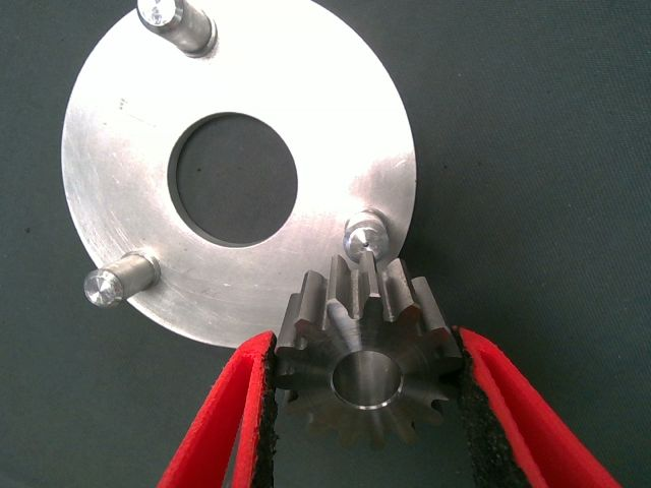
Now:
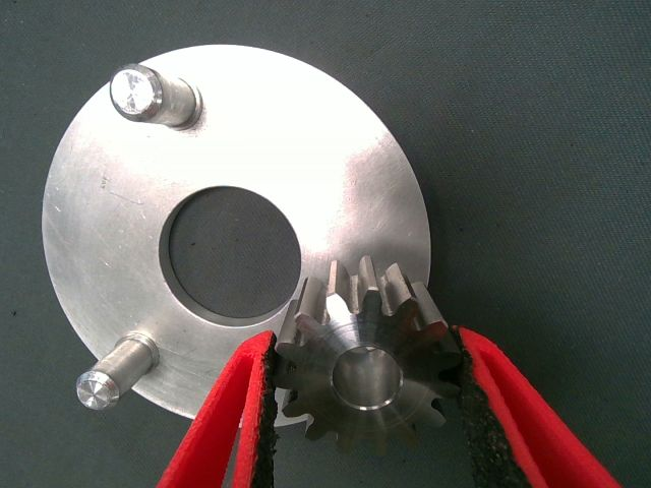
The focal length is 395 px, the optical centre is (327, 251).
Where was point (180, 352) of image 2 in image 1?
[180, 270]
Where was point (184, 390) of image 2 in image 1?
[181, 309]
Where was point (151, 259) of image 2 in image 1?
[159, 179]
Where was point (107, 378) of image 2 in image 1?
[113, 277]
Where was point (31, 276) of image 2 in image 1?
[46, 194]
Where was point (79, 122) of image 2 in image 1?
[104, 46]
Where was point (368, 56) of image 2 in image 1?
[370, 0]
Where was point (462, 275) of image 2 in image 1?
[446, 210]
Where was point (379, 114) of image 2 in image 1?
[377, 54]
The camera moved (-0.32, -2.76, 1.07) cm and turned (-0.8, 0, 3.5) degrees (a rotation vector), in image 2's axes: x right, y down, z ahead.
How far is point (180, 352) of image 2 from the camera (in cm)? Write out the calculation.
In image 1: (180, 270)
Lens distortion: small
Without the rotation = (180, 270) rotated by (0.8, 0, -3.5) degrees = (181, 273)
Shift in y = 273 - 352 = -79 px
Pixels from centre = 273 - 251 = 22 px
Depth = (focal length · move down - pixels from centre · move ahead) / shift = (395 · (-2.76) - 22 · 1.07) / (-79) = (-1090.2 - 23.54) / (-79) = -1113.74 / (-79) = 14.1 cm
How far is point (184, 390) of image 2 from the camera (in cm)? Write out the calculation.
In image 1: (181, 309)
Lens distortion: small
Without the rotation = (181, 309) rotated by (0.8, 0, -3.5) degrees = (185, 312)
Shift in y = 312 - 390 = -78 px
Pixels from centre = 312 - 251 = 61 px
Depth = (focal length · move down - pixels from centre · move ahead) / shift = (395 · (-2.76) - 61 · 1.07) / (-78) = (-1090.2 - 65.27) / (-78) = -1155.47 / (-78) = 14.8 cm
